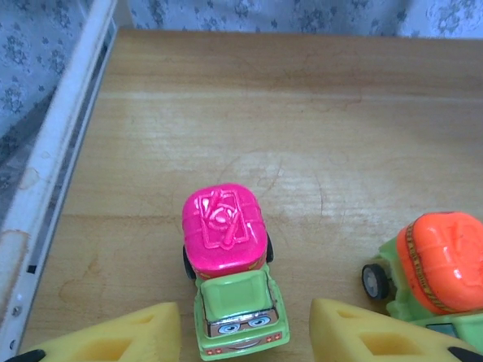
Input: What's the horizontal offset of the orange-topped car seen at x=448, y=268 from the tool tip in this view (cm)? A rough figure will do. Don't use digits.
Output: Right six centimetres
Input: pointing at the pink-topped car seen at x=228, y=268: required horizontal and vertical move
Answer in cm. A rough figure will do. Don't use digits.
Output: Left zero centimetres / up two centimetres
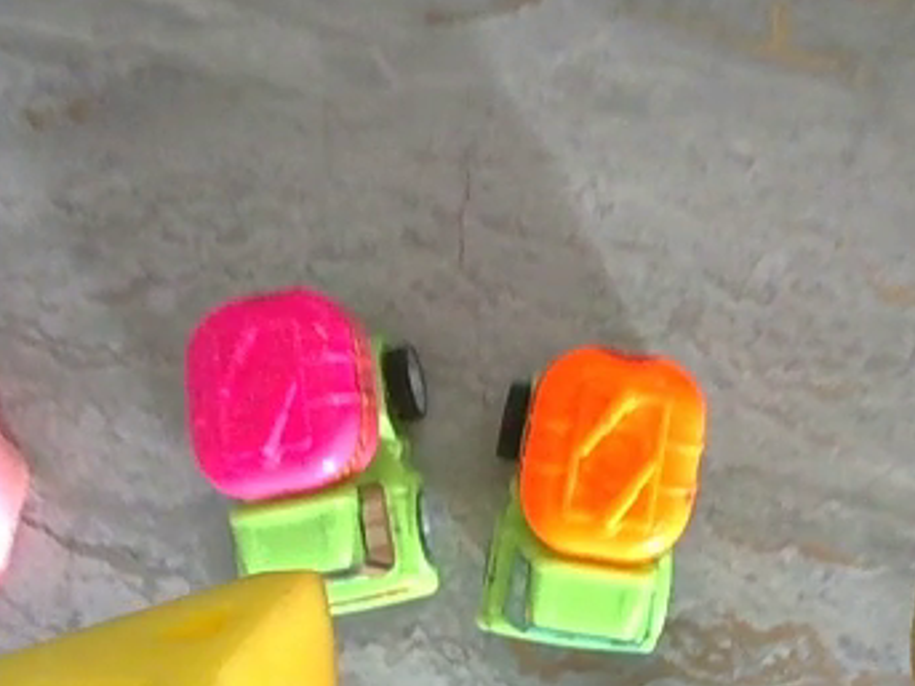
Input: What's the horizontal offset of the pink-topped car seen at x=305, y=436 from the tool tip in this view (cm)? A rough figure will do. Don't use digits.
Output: Left four centimetres
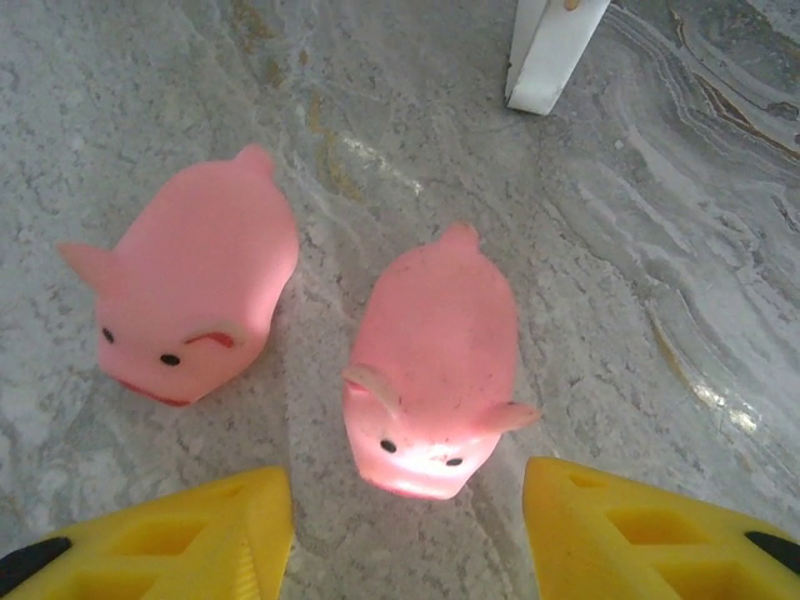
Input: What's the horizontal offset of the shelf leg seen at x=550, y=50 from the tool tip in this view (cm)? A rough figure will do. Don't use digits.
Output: Right three centimetres
